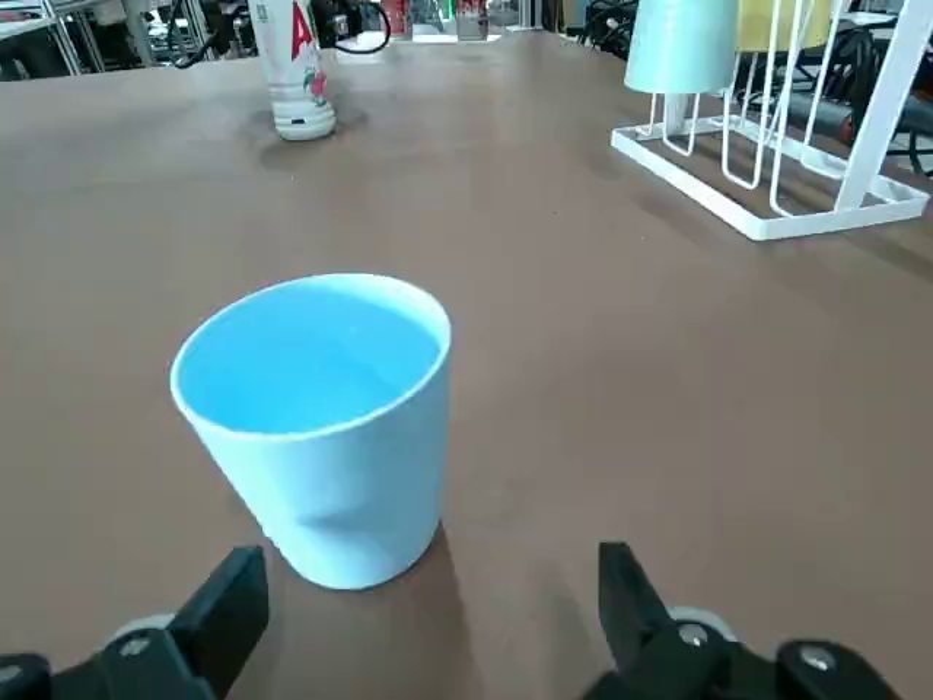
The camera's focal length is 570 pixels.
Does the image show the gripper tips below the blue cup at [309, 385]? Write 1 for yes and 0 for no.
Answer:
1
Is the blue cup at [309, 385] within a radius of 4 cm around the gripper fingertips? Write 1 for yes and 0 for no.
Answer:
0
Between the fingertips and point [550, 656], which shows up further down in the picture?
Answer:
point [550, 656]
